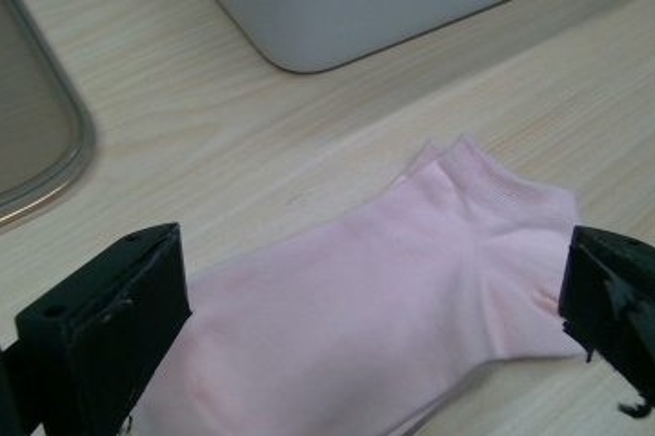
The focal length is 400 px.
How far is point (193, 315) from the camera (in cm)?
15.3
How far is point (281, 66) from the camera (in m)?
0.219
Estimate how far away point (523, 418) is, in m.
0.140
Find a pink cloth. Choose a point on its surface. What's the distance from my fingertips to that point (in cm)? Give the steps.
Where the fingertips would meet: at (370, 244), depth ≈ 11.4 cm
Pink cloth: at (346, 322), depth ≈ 15.5 cm
Forward = object depth − fingertip depth = 15.5 − 11.4 = 4.1 cm
Right of the fingertips ≈ -0.6 cm
Down from the fingertips ≈ 3.3 cm
Straight-line distance = √(forward² + right² + down²) = √(4.1² + (-0.6)² + 3.3²) = 5.3 cm
